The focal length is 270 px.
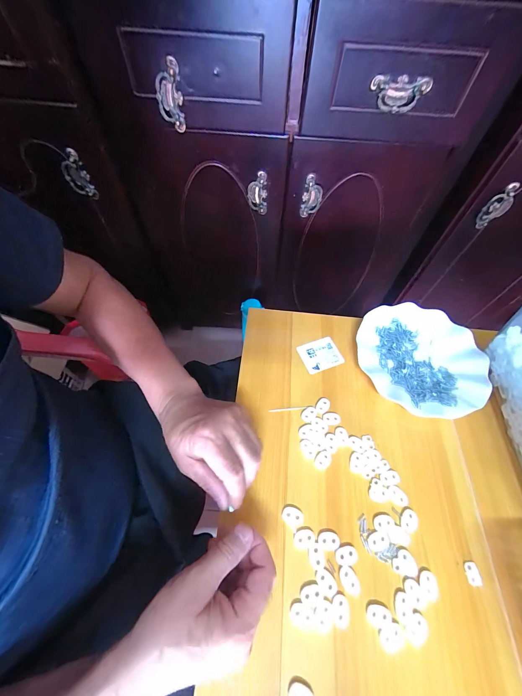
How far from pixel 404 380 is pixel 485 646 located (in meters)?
0.273

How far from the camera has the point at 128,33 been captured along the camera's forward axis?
376mm

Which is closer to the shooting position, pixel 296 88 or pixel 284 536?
pixel 284 536

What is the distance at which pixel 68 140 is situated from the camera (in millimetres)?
478

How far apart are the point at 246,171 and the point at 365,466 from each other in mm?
553

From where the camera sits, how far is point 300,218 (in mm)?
631

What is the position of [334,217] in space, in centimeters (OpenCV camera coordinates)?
(17.1, -30.2, 63.6)

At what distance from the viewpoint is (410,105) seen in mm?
432

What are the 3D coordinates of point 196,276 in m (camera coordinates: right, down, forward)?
(-0.186, -0.208, 0.791)

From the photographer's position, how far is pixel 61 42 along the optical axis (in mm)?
384

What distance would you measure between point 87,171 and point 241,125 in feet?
0.999

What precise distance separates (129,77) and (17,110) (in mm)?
198

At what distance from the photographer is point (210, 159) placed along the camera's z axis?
1.715ft

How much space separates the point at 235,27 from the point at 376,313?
17.29 inches

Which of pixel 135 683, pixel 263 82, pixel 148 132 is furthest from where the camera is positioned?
pixel 148 132

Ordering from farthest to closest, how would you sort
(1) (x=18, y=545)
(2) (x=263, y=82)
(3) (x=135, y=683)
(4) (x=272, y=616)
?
1. (2) (x=263, y=82)
2. (4) (x=272, y=616)
3. (1) (x=18, y=545)
4. (3) (x=135, y=683)

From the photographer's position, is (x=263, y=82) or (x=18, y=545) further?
(x=263, y=82)

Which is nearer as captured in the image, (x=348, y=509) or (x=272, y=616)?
(x=272, y=616)

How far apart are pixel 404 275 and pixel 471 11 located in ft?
1.443

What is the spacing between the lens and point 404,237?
2.115ft

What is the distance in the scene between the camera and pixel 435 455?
355 mm

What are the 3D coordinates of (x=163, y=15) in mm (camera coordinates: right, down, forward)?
(-128, -437, 359)

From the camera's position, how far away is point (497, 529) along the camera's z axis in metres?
0.313
